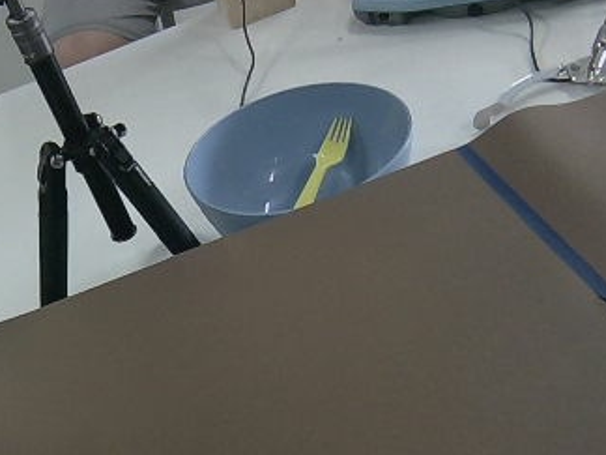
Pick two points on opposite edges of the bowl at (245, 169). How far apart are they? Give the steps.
True size ≈ 19.4 cm
Opposite edges: (187, 187), (407, 107)
Size in the image = √((407 − 187)² + (187 − 107)²) = 234 px
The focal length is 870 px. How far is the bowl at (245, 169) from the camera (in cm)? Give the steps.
Depth = focal length × true size ÷ size in the image = 870 × 19.4 ÷ 234 = 72.1 cm
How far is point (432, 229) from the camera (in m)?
0.589
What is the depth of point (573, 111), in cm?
63.3
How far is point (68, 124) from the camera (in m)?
0.647
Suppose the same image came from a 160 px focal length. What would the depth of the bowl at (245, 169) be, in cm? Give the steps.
Depth = focal length × true size ÷ size in the image = 160 × 19.4 ÷ 234 = 13.3 cm
